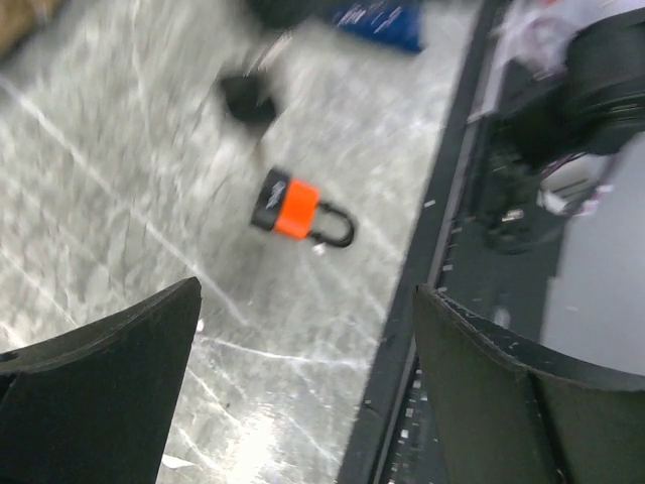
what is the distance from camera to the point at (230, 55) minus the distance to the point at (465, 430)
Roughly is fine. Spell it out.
two hundred thirty-one millimetres
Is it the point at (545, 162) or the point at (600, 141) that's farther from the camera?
the point at (545, 162)
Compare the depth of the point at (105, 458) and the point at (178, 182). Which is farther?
the point at (178, 182)
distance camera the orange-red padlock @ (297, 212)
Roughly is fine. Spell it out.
two hundred ninety-four millimetres
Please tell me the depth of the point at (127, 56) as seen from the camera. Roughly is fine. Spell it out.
two hundred ninety-eight millimetres
